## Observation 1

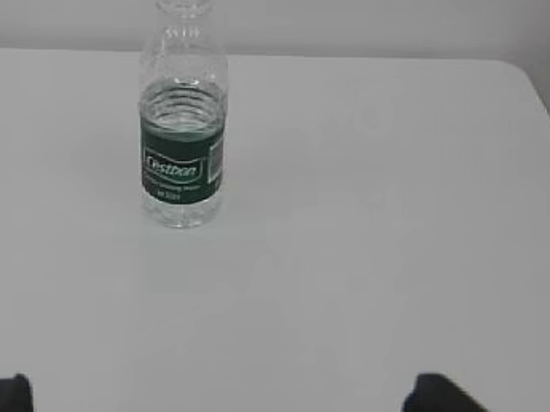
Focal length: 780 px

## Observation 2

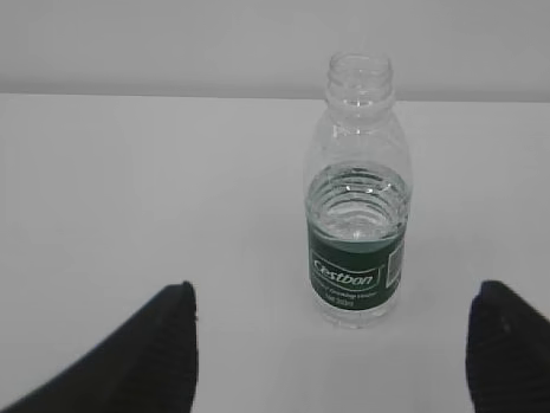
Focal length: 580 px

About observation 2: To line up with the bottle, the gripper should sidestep right.
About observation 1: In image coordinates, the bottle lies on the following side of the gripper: left.
